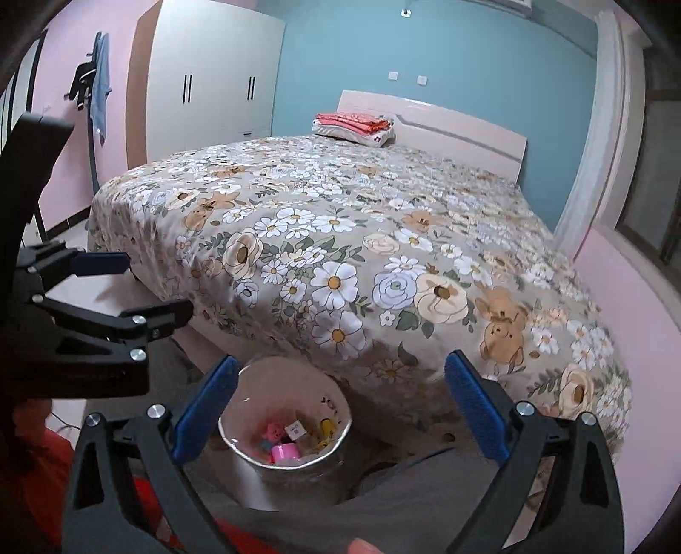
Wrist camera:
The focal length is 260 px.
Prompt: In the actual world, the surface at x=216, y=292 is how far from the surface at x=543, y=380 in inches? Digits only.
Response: 22.4

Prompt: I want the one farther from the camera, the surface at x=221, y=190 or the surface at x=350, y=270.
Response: surface at x=221, y=190

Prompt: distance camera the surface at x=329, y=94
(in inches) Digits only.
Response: 85.7

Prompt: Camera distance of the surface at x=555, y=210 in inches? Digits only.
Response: 67.3

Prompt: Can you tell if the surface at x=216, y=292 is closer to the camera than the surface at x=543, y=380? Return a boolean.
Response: false

